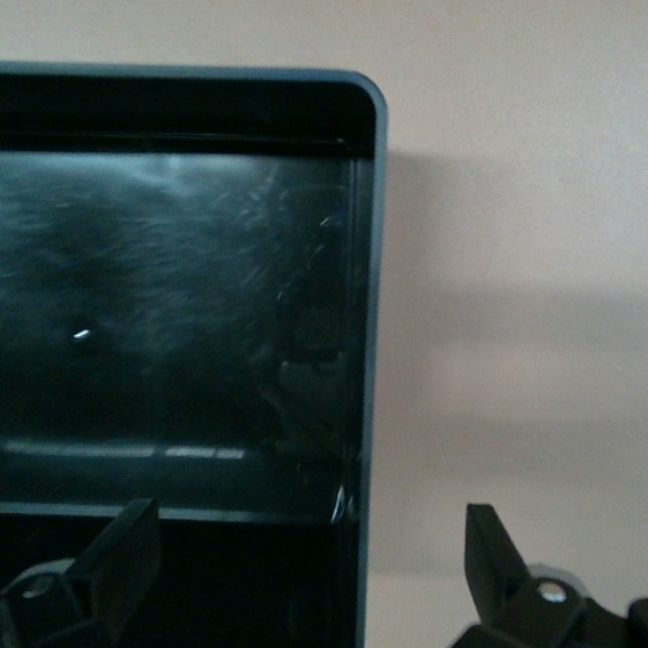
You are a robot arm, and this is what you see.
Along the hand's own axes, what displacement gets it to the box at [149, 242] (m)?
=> left 0.097, up 0.091, forward 0.129
